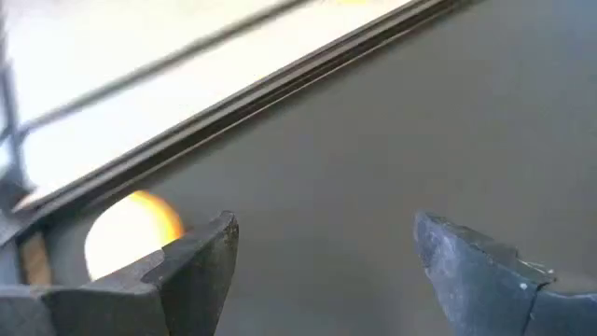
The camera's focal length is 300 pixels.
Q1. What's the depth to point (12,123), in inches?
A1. 13.2in

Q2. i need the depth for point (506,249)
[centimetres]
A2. 7.5cm

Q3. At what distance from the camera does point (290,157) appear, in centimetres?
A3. 28.2cm

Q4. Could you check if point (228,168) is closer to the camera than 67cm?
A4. yes

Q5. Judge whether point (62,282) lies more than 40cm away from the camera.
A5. no

